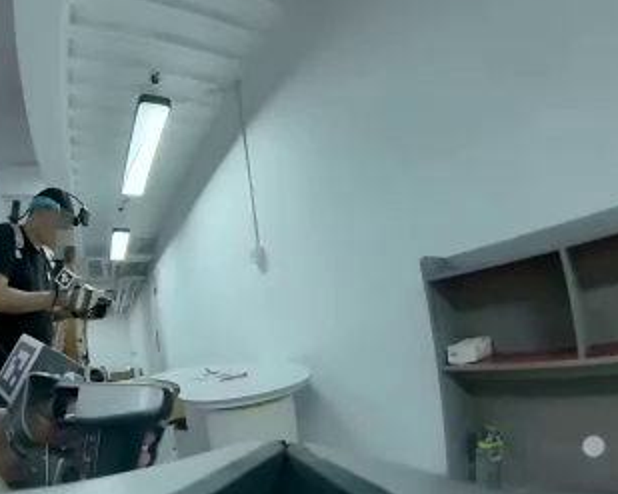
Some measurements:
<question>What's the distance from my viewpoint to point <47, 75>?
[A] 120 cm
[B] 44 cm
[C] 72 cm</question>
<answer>[A] 120 cm</answer>
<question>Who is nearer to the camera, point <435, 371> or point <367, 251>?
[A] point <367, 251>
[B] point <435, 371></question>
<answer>[B] point <435, 371></answer>
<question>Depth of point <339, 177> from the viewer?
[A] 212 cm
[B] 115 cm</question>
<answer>[B] 115 cm</answer>
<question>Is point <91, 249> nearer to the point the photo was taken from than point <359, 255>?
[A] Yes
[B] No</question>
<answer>[B] No</answer>
